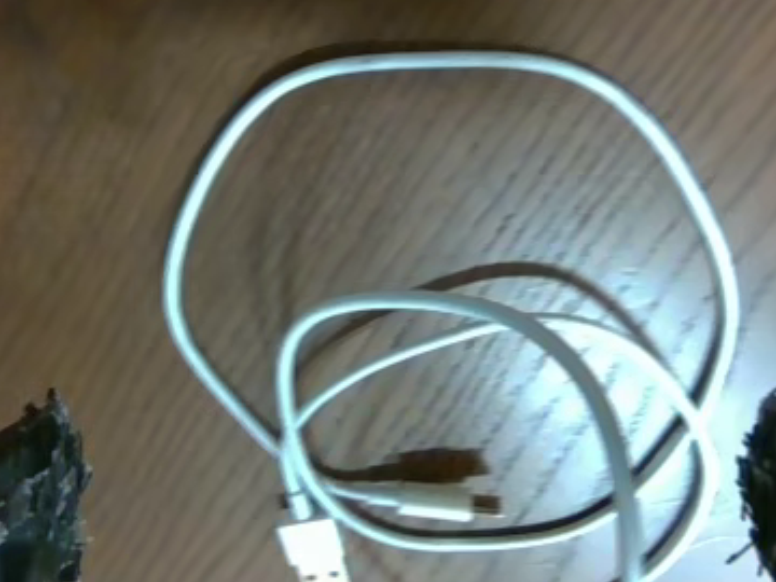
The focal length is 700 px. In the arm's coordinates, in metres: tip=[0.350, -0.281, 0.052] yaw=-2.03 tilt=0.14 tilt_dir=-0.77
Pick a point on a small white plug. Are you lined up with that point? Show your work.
Small white plug: at (311, 542)
Where the gripper would land: (388, 296)
Error right in the picture ~ -0.019 m
Error up in the picture ~ -0.067 m
Picture right, in the arm's axes = (cos(yaw), sin(yaw)) = (cos(-2.03), sin(-2.03)) = (-0.443, -0.896)
Picture up, in the arm's axes = (-sin(yaw), cos(yaw)) = (0.896, -0.443)
Move = error right * picture right + error up * picture up = -0.019 * (-0.443, -0.896) + (-0.067) * (0.896, -0.443) = (-0.052, 0.047) m
Target = tip + move = (0.350, -0.281) + (-0.052, 0.047) = (0.298, -0.234) m
Length of the move = sqrt((-0.052)**2 + 0.047**2) = 0.070 m
Lined up (within 0.02 m)? 0.070 >= 0.02, so no
